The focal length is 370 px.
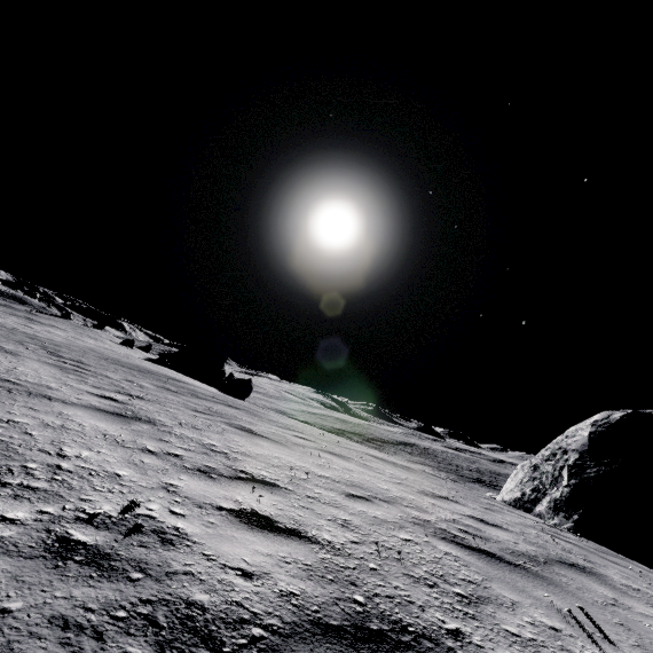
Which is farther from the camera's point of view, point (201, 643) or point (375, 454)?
point (375, 454)

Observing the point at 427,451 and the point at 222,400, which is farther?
the point at 427,451

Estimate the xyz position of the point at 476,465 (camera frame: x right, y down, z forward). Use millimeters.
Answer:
(26765, 25047, 64914)

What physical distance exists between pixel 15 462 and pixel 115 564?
4.12 ft

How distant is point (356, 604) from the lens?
1.88 meters

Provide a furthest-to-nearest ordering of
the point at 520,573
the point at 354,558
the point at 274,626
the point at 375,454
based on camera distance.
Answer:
1. the point at 375,454
2. the point at 520,573
3. the point at 354,558
4. the point at 274,626

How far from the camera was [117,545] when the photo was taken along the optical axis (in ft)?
5.66

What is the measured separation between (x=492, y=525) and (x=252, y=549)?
14.6ft

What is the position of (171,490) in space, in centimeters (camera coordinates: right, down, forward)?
(-110, 118, 263)

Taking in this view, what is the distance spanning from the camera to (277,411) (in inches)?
2568

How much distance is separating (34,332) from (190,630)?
63.5 feet

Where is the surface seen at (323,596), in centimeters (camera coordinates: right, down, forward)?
(-1, 137, 186)

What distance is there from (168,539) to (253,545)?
0.49 m

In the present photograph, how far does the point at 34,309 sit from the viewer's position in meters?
53.0

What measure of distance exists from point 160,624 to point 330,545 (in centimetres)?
145

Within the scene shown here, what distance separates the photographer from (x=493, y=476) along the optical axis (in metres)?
59.4

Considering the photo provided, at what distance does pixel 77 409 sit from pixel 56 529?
2.98 meters

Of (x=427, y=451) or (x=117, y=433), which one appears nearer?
(x=117, y=433)

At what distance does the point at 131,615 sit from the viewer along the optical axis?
51.7 inches

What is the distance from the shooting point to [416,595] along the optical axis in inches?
87.0

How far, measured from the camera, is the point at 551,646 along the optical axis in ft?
6.99

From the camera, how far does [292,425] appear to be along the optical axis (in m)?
10.3

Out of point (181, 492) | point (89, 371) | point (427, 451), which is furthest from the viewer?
point (427, 451)
